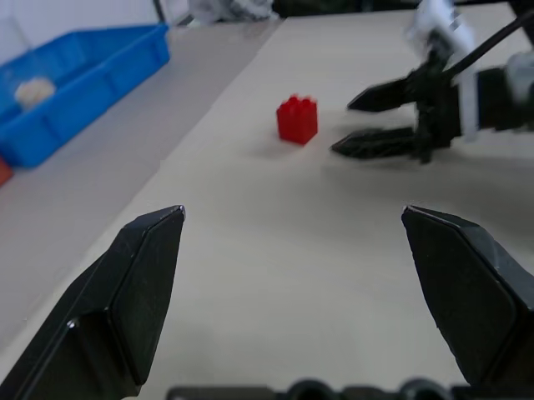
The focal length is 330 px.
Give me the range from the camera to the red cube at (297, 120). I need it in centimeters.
32.7 centimeters

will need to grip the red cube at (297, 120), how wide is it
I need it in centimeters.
4.1 centimeters

